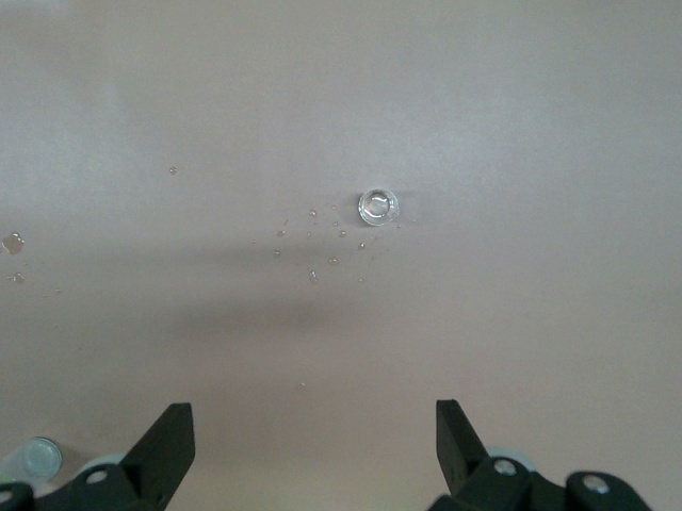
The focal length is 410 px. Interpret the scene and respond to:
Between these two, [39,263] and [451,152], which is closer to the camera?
[451,152]

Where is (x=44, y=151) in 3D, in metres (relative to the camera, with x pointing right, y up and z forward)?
(-0.438, 0.155, 0.598)

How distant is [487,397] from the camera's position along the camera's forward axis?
63.7 cm

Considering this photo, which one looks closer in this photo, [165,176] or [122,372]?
[165,176]

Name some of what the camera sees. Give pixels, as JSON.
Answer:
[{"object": "glass", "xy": [377, 205]}]

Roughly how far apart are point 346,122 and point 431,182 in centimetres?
14.6

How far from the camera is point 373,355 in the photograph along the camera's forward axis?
0.632 meters

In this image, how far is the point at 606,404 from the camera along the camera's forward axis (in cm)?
63.2

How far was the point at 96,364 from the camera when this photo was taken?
2.131 feet

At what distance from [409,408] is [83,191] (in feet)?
1.947

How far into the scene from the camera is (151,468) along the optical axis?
0.119 m

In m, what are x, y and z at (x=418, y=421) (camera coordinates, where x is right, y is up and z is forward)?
(0.118, -0.258, 0.647)

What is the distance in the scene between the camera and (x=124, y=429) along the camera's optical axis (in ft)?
2.185

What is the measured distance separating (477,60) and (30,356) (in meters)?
0.810

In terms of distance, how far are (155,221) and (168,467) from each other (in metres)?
0.540

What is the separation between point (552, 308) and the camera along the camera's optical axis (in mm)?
611

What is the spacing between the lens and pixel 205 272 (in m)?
0.619
